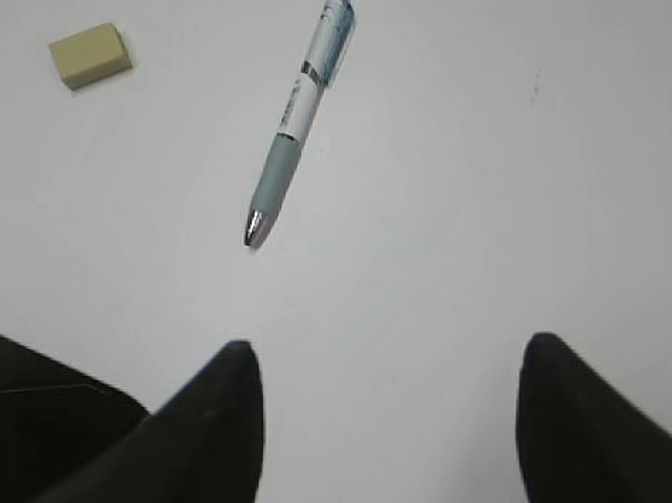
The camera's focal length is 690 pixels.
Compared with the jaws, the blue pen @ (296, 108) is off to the left.
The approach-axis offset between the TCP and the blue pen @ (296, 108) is 225 mm.
